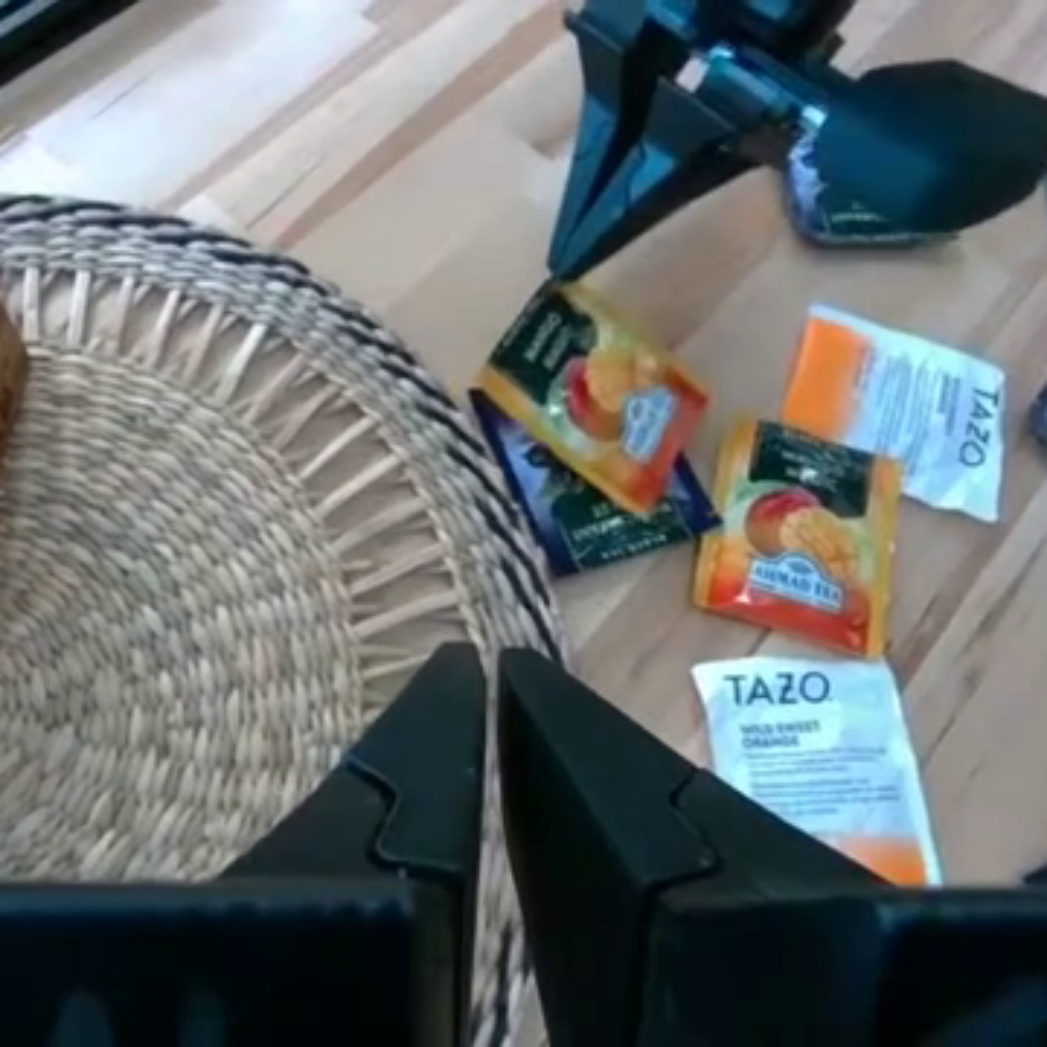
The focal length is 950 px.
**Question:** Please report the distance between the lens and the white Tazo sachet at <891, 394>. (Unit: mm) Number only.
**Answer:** 350

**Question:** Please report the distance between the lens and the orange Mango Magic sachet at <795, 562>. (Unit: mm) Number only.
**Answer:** 317

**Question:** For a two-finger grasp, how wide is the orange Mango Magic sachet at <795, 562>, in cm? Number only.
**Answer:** 6.0

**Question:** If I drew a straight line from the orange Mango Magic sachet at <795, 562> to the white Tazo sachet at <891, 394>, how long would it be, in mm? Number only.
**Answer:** 86

